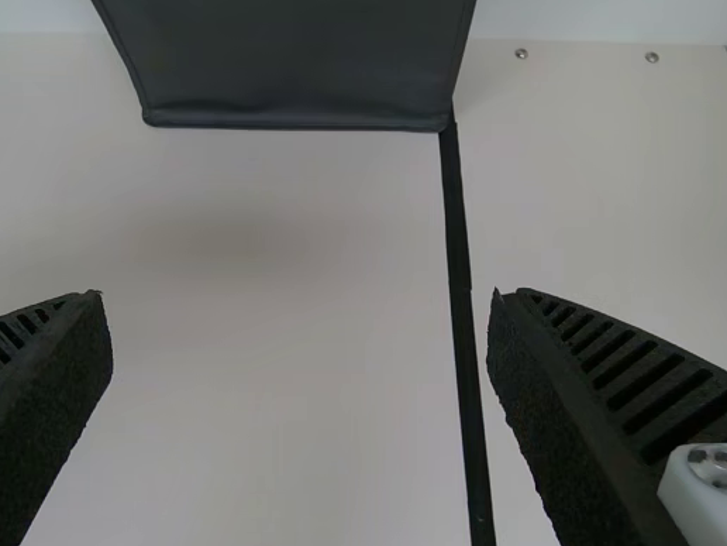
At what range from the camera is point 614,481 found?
0.222ft

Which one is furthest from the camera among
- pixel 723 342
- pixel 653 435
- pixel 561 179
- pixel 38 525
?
pixel 561 179

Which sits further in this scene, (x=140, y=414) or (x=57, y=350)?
(x=140, y=414)

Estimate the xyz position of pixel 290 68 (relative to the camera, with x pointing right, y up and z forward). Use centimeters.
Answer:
(-6.2, 17.3, 46.4)

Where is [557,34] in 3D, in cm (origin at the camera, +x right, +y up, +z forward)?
(20.4, 25.1, 58.7)

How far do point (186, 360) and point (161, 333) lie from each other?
32 mm

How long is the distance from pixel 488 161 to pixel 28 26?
490 mm

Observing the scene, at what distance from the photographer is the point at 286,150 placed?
51.8 centimetres

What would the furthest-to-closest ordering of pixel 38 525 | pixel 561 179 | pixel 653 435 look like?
pixel 561 179 → pixel 38 525 → pixel 653 435

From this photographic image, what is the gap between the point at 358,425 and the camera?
1.373 ft

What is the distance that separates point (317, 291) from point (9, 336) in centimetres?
37.1

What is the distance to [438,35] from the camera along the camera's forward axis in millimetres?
437

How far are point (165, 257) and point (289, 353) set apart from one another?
0.14 meters

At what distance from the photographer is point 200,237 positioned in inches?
18.70

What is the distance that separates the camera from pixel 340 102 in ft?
1.65

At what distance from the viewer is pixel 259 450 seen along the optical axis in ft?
1.33

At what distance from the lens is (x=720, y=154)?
0.54 meters

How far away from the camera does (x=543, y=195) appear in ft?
1.68

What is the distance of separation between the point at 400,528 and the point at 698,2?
56.2cm

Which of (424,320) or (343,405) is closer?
(343,405)

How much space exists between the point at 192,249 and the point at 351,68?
20.5 centimetres

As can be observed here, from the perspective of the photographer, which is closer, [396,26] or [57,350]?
[57,350]

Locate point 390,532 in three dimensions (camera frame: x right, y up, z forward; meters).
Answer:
(0.019, -0.182, 0.389)
